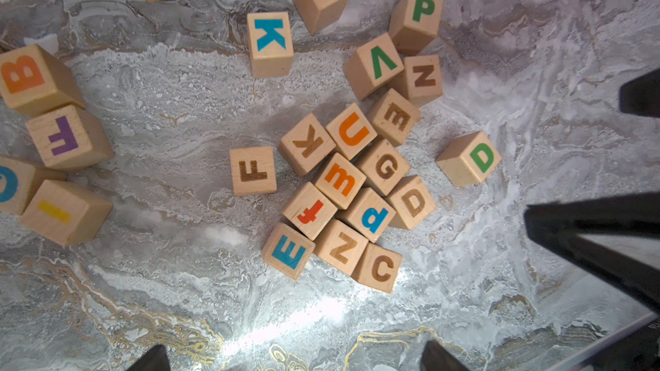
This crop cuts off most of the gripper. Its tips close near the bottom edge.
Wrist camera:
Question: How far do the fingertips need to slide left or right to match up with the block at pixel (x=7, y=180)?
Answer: 174 millimetres left.

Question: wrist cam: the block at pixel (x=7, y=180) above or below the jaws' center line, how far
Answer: 33 millimetres up.

